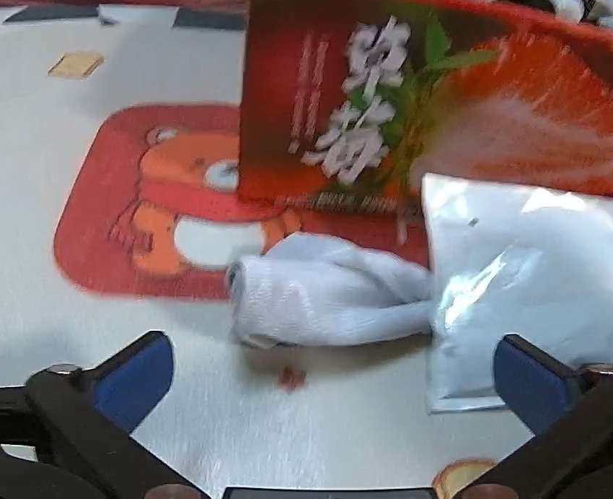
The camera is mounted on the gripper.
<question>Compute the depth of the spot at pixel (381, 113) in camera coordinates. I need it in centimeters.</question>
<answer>25.3</answer>
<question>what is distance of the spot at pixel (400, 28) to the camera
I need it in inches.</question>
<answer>8.8</answer>
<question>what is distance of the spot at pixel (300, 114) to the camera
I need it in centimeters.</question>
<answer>25.4</answer>
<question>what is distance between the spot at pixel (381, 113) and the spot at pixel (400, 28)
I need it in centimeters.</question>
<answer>4.5</answer>
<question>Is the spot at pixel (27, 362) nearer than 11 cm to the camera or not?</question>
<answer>No.</answer>
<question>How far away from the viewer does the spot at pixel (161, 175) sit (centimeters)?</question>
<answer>30.2</answer>
